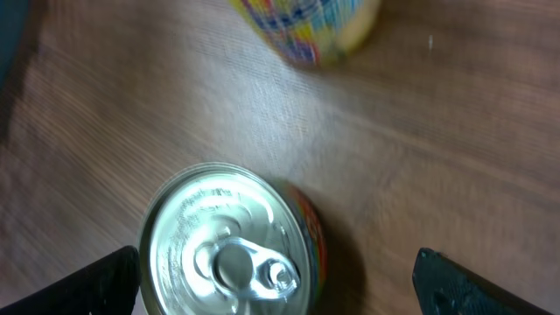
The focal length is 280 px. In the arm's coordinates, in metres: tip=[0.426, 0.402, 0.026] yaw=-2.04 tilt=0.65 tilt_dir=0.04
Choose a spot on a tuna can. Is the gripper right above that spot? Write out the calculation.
Tuna can: pixel (232, 250)
Spot straight below the gripper: (279, 259)
Gap right in the picture ≈ -0.019 m
Gap up in the picture ≈ 0.000 m
Picture right, in the arm's axes = (cos(yaw), sin(yaw)) = (cos(-2.04), sin(-2.04)) = (-0.452, -0.892)
Picture up, in the arm's axes = (-sin(yaw), cos(yaw)) = (0.892, -0.452)
Move = gap right × picture right + gap up × picture up = -0.019 × (-0.452, -0.892) + 0.000 × (0.892, -0.452) = (0.009, 0.017) m
Goal = tip + move = (0.426, 0.402) + (0.009, 0.017) = (0.435, 0.419) m
Length of the move = √(0.009² + 0.017²) = 0.019 m
Lined up (within 0.02 m)? 0.019 < 0.02, so yes
